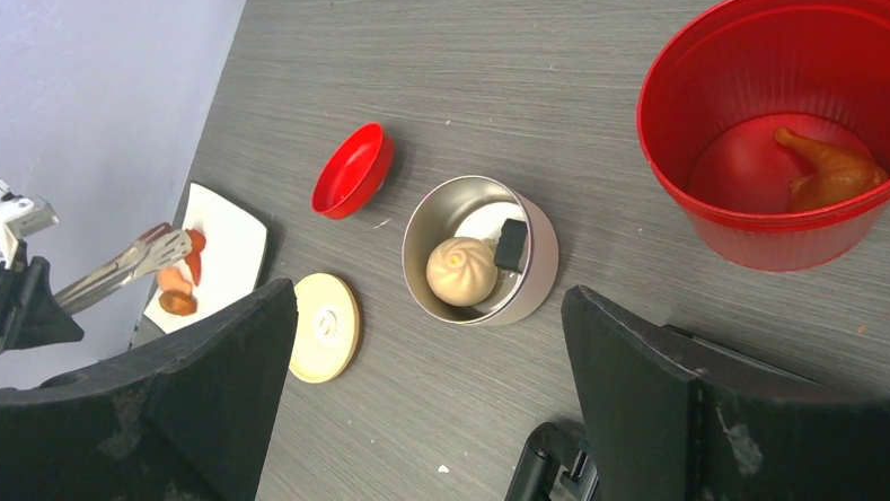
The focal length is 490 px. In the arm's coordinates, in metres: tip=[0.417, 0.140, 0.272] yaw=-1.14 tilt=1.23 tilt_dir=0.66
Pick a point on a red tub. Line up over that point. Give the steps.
Red tub: at (796, 60)
Going straight down, the gripper lands at: (624, 344)
Error right in the picture ≈ 0.124 m
Error up in the picture ≈ 0.134 m
Picture right, in the arm's axes = (cos(yaw), sin(yaw)) = (cos(-1.14), sin(-1.14)) = (0.418, -0.909)
Picture up, in the arm's axes = (-sin(yaw), cos(yaw)) = (0.909, 0.418)
Move = error right × picture right + error up × picture up = 0.124 × (0.418, -0.909) + 0.134 × (0.909, 0.418) = (0.174, -0.057) m
New position = tip + move = (0.417, 0.140) + (0.174, -0.057) = (0.591, 0.083) m
Distance to move = √(0.174² + (-0.057)²) = 0.183 m
Lined up already (within 0.02 m)? 0.183 ≥ 0.02, so no
